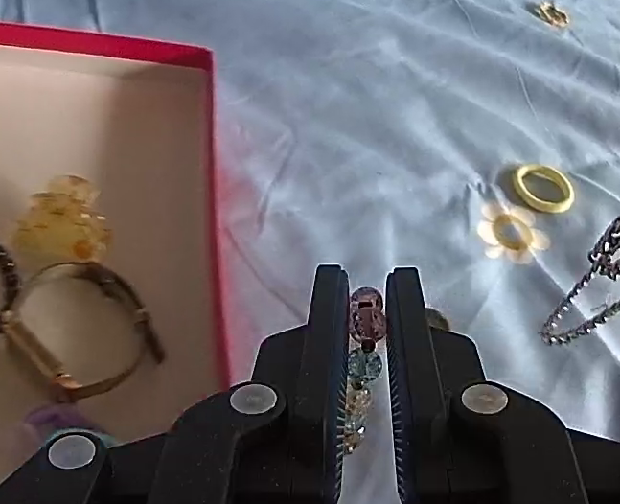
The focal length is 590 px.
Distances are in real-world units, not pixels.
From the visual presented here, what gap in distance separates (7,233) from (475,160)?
0.267m

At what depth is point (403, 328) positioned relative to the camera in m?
0.100

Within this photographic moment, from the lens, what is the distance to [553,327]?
0.276 metres

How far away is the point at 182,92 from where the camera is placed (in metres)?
0.324

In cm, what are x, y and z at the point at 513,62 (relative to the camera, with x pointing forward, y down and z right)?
(39.7, -13.5, 14.8)

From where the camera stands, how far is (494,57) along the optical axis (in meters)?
0.395

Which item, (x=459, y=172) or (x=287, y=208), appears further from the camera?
(x=459, y=172)

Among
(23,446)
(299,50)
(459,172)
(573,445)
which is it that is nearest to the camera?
(573,445)

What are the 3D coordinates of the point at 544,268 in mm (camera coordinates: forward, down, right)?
(304, 12, 126)

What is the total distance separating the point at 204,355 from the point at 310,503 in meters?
0.172

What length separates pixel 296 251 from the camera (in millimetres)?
282

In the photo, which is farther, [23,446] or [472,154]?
[472,154]

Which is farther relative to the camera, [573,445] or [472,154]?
[472,154]

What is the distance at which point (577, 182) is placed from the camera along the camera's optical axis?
13.86 inches

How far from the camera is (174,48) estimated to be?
312 millimetres

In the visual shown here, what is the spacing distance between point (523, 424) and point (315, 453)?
0.093 feet

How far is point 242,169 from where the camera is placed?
12.10 inches

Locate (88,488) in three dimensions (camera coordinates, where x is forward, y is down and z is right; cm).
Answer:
(7.0, 3.2, -2.9)

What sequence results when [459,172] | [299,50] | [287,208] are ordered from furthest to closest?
[299,50]
[459,172]
[287,208]

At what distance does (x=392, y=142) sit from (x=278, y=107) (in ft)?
0.233

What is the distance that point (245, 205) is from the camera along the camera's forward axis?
11.56 inches

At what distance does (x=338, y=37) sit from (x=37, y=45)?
19.6 centimetres

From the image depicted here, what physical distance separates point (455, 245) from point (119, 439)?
0.191 meters
